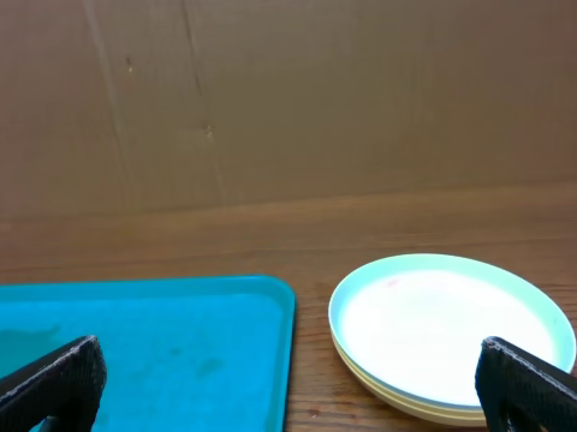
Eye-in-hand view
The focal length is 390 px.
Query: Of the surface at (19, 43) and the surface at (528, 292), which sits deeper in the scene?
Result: the surface at (19, 43)
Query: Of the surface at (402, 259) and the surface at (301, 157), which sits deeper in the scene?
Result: the surface at (301, 157)
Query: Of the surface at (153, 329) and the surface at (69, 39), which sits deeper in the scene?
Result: the surface at (69, 39)
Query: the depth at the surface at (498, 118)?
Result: 55.2 centimeters
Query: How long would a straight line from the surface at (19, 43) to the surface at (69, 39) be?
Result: 7.9 centimeters
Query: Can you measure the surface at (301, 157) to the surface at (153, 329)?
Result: 33.3 centimeters
